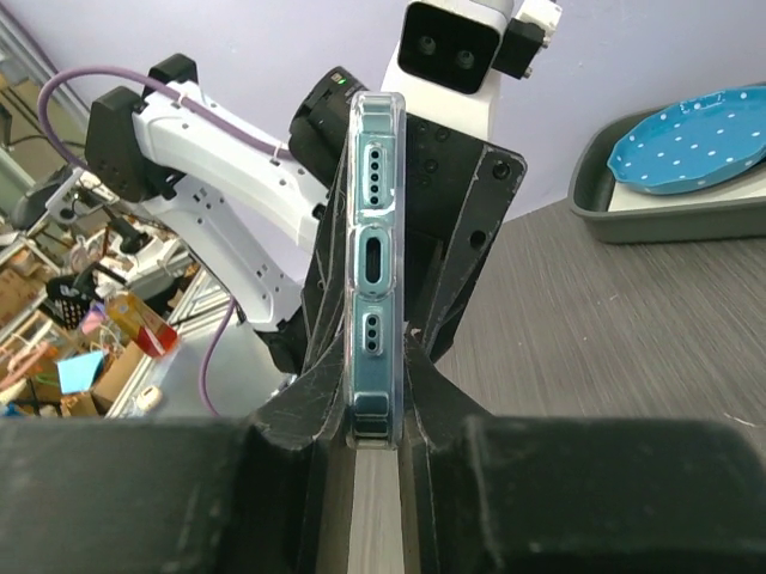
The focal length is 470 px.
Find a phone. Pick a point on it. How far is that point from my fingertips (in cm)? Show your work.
Where the fingertips would meet: at (375, 343), depth ≈ 14.9 cm
Phone: at (374, 376), depth ≈ 10.1 cm
Ahead = object depth − fingertip depth = 10.1 − 14.9 = -4.8 cm
Right of the fingertips ≈ 0.0 cm
Down from the fingertips ≈ 0.1 cm
Straight-line distance = √(ahead² + right² + down²) = √((-4.8)² + 0.0² + 0.1²) = 4.8 cm
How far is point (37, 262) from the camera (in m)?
3.610
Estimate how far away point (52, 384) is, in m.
2.572
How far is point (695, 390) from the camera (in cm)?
41.3
